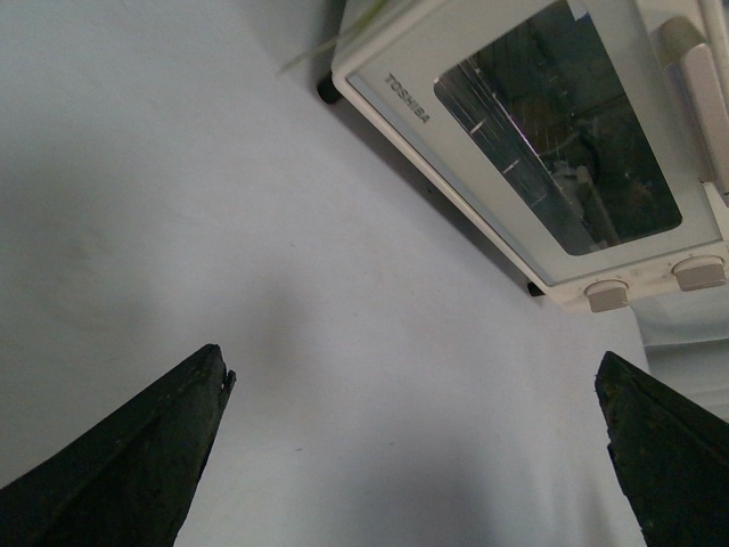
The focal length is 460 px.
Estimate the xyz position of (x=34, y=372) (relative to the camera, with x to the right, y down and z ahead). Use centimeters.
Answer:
(-10.1, 2.8, 13.8)

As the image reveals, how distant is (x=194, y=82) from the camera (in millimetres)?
222

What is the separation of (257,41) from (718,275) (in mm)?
376

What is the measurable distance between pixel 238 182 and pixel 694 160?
273 mm

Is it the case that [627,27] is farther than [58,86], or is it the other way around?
[627,27]

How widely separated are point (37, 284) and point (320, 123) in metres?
0.194

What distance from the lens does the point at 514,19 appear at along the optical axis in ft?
0.730

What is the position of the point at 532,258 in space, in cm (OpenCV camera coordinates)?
(14.7, -1.9, 39.6)

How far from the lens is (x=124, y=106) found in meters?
0.190

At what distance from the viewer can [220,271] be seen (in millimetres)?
201

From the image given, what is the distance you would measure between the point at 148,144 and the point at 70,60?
4.0 centimetres

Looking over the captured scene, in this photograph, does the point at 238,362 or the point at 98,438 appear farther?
the point at 238,362

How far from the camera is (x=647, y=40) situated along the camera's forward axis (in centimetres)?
22.3

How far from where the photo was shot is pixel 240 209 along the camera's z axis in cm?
22.1

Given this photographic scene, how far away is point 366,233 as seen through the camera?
0.959ft

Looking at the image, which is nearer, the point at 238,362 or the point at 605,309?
the point at 238,362

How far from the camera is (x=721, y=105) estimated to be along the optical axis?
8.51 inches
